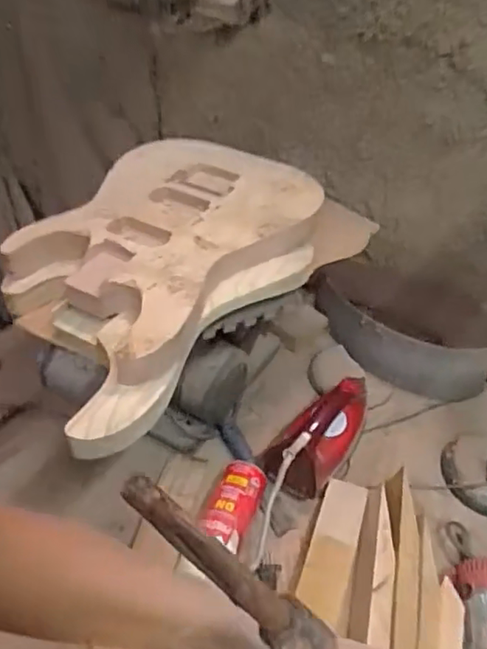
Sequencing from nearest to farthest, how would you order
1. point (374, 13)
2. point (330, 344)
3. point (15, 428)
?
point (374, 13) < point (330, 344) < point (15, 428)

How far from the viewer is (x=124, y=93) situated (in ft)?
4.086

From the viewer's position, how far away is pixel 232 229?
28.74 inches

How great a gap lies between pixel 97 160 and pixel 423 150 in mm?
786

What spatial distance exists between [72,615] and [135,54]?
41.40 inches

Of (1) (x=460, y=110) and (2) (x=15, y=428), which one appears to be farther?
(2) (x=15, y=428)

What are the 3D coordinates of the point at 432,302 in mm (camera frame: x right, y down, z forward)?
(341, -38, 1057)

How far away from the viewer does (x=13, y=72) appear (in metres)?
1.336

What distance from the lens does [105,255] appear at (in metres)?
0.673

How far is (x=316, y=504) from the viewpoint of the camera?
83.5 centimetres

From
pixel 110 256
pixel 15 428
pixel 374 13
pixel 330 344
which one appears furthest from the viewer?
pixel 15 428

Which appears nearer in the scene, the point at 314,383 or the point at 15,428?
the point at 314,383

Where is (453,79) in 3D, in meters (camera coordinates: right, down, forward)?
(0.328, -0.382, 0.920)

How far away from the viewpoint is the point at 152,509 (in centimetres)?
24.2

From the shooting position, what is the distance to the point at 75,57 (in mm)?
1230

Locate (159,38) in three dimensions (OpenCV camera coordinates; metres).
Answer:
(-0.156, -0.526, 1.086)

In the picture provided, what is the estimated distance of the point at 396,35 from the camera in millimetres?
935

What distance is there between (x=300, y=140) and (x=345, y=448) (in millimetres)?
601

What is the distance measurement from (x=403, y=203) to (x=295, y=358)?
0.347 metres

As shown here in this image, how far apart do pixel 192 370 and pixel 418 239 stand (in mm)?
501

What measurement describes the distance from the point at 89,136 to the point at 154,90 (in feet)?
0.846

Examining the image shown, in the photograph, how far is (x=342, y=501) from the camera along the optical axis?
2.710 feet

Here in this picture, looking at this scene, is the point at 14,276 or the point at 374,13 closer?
the point at 14,276
